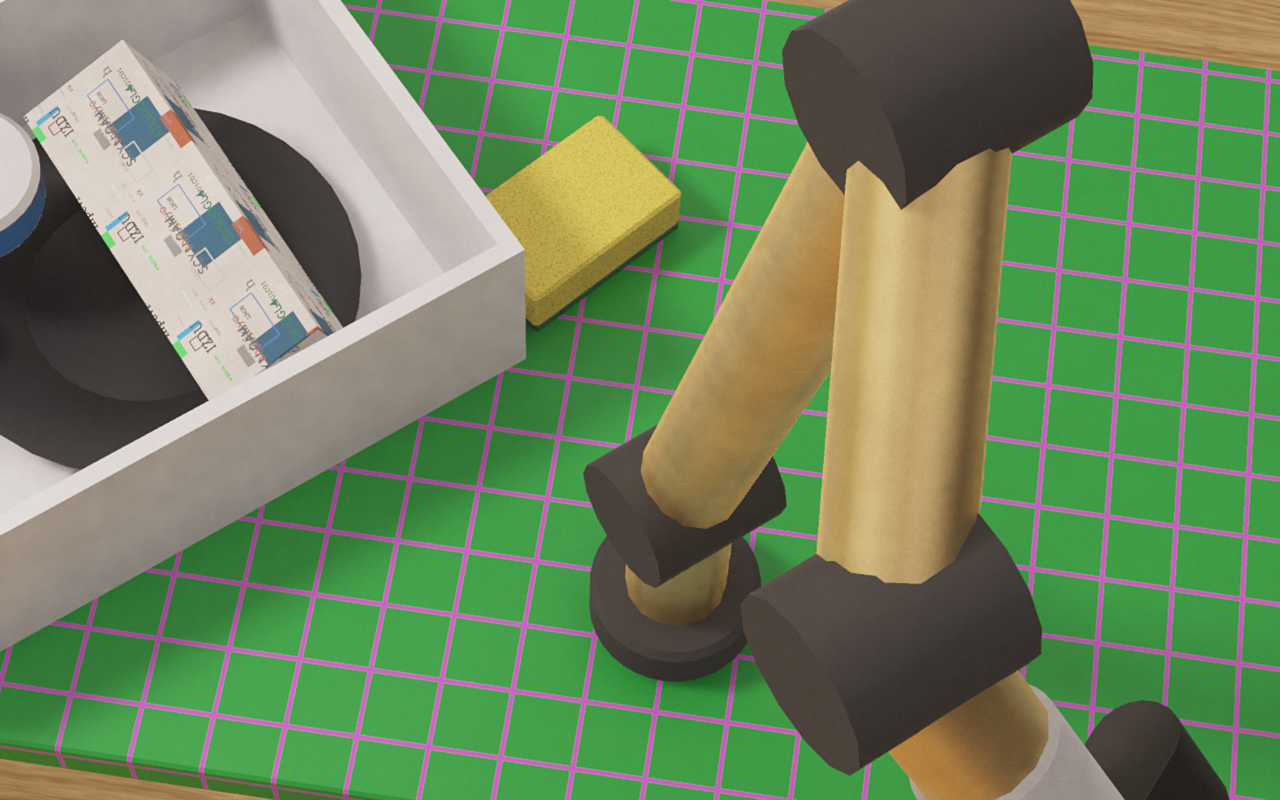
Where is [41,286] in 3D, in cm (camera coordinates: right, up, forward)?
(-34.1, 6.5, 161.6)

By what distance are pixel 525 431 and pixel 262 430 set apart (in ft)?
0.542

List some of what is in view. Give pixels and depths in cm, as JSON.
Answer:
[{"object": "sponge", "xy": [584, 216], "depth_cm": 161.3}]

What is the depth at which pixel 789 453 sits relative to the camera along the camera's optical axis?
1.588m

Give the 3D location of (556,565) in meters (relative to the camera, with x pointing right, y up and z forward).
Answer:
(-0.046, -0.090, 1.552)

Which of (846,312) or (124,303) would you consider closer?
(846,312)

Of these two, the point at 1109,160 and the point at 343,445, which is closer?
the point at 343,445

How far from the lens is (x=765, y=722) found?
1512mm

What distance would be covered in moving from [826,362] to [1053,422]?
1.578 feet

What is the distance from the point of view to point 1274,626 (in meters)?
1.547

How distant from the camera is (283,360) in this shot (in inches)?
58.93

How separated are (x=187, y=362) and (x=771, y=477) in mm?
328

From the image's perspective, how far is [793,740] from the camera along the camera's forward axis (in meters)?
1.508

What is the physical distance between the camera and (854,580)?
93.5 centimetres

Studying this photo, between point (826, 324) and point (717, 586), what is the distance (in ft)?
1.333

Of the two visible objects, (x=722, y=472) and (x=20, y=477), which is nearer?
(x=722, y=472)

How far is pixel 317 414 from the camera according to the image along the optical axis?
1.516 meters

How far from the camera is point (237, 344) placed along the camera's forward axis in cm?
149.9
